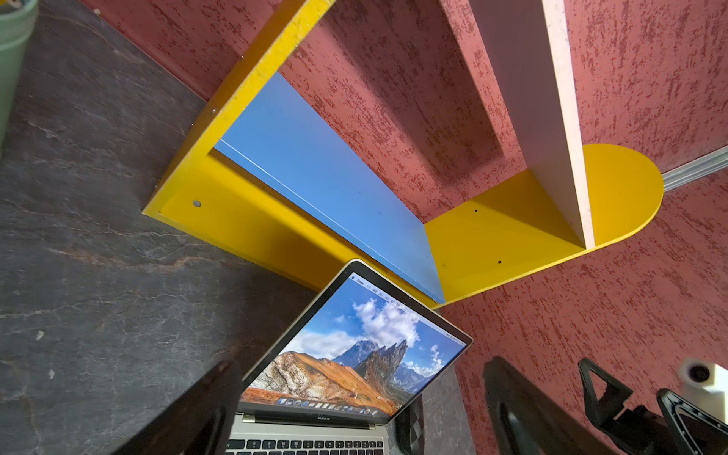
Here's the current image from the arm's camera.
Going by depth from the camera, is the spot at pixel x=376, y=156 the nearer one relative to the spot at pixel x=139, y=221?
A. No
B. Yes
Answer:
A.
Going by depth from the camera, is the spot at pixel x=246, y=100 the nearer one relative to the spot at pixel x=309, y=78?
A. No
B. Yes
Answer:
B.
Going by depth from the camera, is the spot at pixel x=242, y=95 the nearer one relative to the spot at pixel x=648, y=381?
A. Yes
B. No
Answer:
A.
